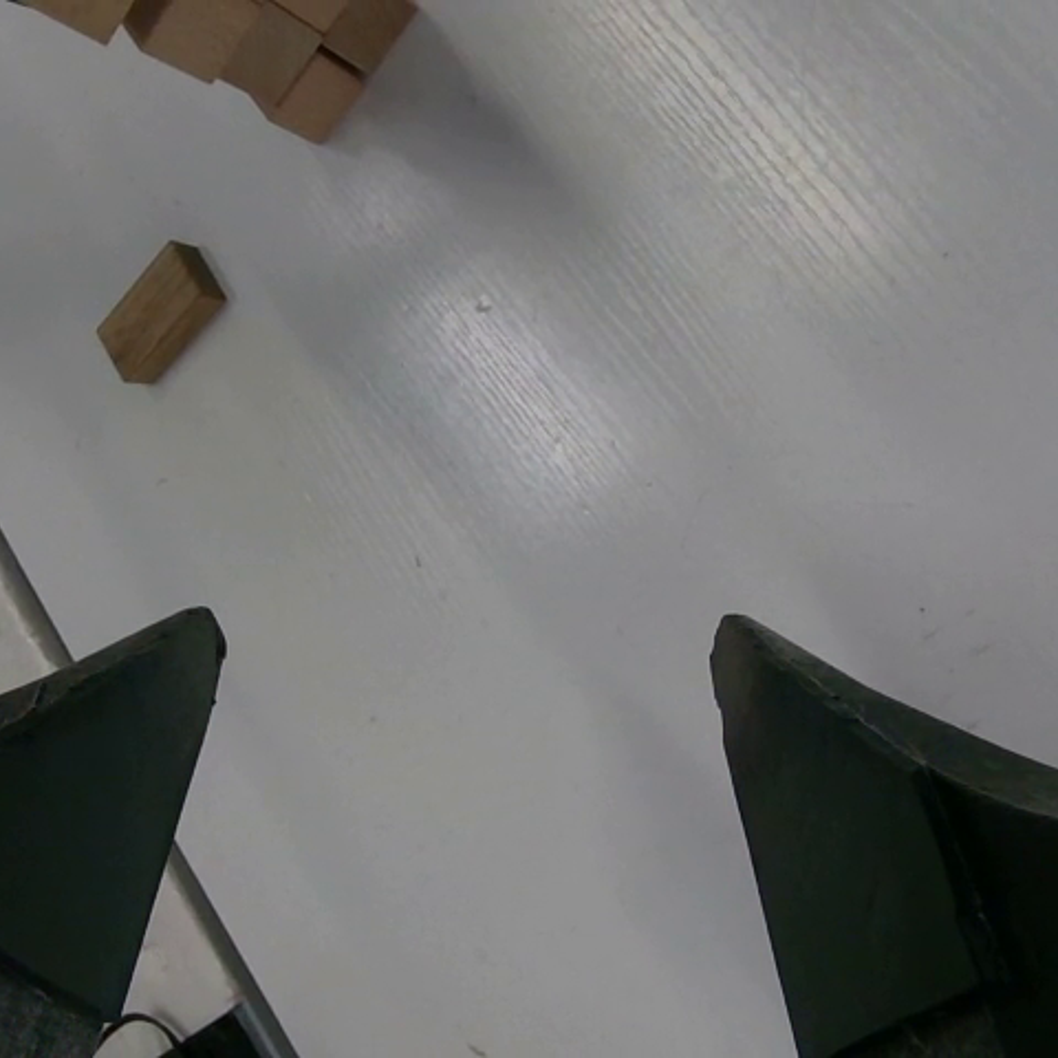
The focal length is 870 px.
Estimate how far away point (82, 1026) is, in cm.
10.3
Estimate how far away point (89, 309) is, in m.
0.40
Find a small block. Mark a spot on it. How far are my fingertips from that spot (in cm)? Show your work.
Where the fingertips would meet: at (462, 632), depth ≈ 14.9 cm
Small block: at (175, 298), depth ≈ 35.8 cm
Ahead = object depth - fingertip depth = 35.8 - 14.9 = 20.9 cm
Right of the fingertips ≈ -12.7 cm
Down from the fingertips ≈ -11.2 cm
Straight-line distance = sqrt(ahead^2 + right^2 + down^2) = sqrt(20.9^2 + (-12.7)^2 + (-11.2)^2) = 26.9 cm
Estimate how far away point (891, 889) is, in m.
0.08
